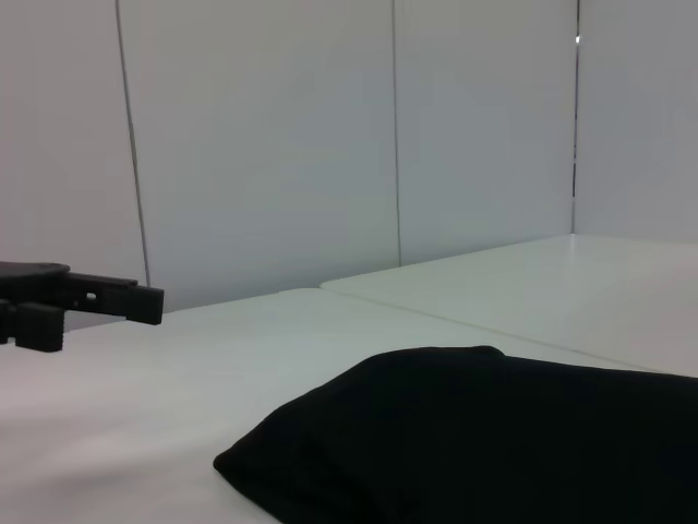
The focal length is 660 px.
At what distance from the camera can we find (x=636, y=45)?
107.8 cm

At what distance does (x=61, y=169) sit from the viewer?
2.535 ft

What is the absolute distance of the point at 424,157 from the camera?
1.044m

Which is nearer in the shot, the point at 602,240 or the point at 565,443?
the point at 565,443

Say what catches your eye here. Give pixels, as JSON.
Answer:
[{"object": "shirt", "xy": [491, 437]}]

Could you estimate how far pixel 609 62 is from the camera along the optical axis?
112.2 cm

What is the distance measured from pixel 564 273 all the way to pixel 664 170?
0.311 meters

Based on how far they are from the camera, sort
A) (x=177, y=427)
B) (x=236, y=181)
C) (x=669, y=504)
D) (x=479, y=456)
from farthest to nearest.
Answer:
(x=236, y=181)
(x=177, y=427)
(x=479, y=456)
(x=669, y=504)

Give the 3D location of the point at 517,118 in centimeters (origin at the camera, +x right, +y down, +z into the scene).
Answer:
(27.7, -24.8, 113.3)

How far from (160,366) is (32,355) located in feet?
0.489

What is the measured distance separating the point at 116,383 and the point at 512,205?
79.9cm

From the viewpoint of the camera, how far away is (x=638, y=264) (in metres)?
0.956

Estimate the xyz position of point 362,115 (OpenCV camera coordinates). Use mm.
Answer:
(11, -218, 970)

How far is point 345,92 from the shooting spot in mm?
949

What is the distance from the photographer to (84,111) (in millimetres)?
777

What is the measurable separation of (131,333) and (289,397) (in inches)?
11.13

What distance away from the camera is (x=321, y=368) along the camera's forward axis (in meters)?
0.558

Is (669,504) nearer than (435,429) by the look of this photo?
Yes
